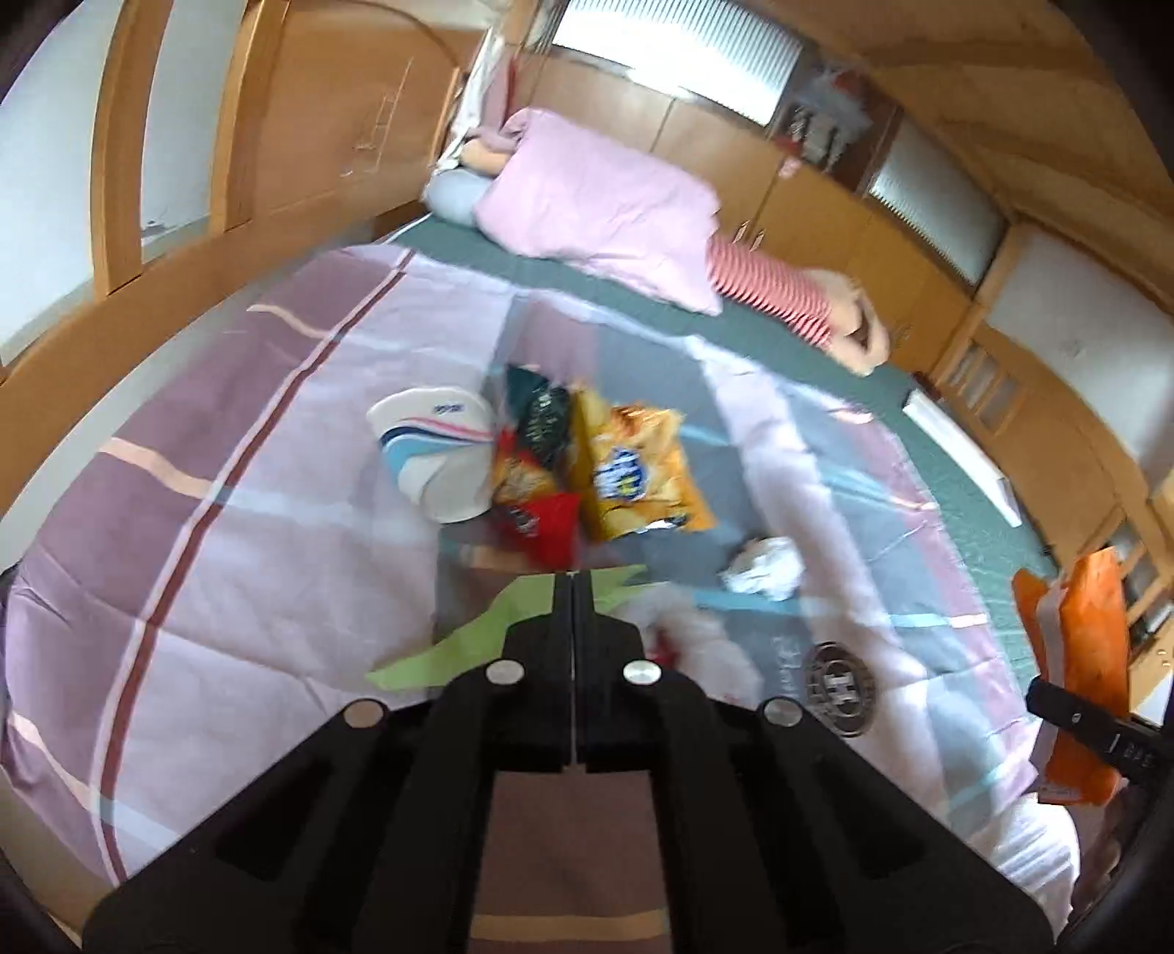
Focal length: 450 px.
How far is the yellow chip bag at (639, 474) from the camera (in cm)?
31.0
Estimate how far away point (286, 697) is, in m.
0.160
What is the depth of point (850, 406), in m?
0.714
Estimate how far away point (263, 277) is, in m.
0.368
